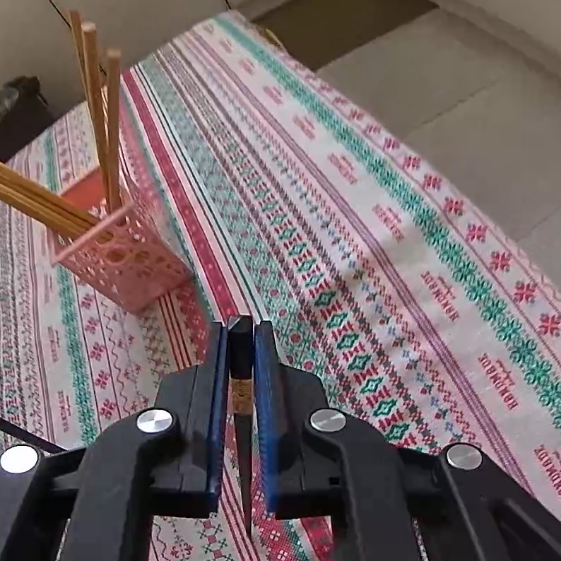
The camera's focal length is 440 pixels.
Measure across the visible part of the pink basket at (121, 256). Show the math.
True size ≈ 11.9 cm
Edge pixels: (70, 186), (147, 305)
Size in pixels = √((147 - 70)² + (305 - 186)²) = 142 px
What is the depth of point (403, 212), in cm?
30.9
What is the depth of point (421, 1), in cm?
96.8
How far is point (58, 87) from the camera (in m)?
1.121
